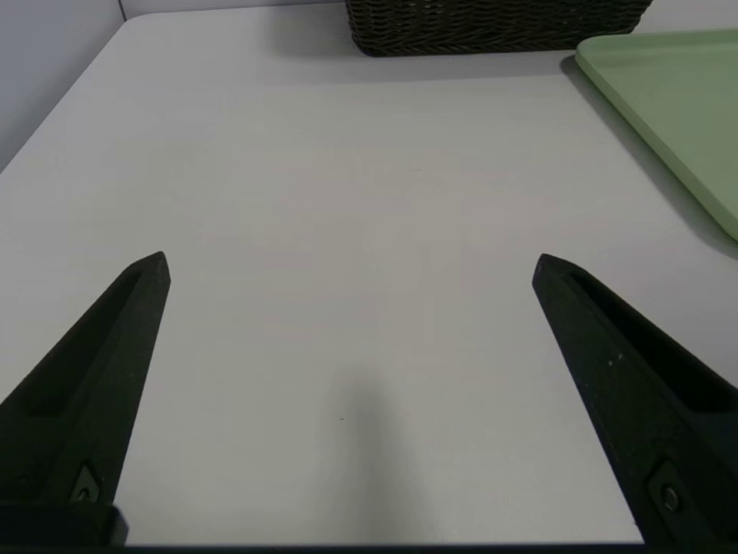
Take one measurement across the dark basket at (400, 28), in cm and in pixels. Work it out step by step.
True size: about 23.4 cm
Edges: (350, 28), (633, 28)
Apparent size = 633 - 350 = 283 px
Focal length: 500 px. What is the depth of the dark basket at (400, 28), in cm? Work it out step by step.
Distance from the camera = focal length * true size / apparent size = 500 * 23.4 / 283 = 41.3 cm
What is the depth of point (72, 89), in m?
0.43
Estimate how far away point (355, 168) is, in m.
0.32
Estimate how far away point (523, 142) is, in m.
0.32
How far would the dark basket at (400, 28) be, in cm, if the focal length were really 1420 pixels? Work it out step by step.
Distance from the camera = focal length * true size / apparent size = 1420 * 23.4 / 283 = 117.4 cm
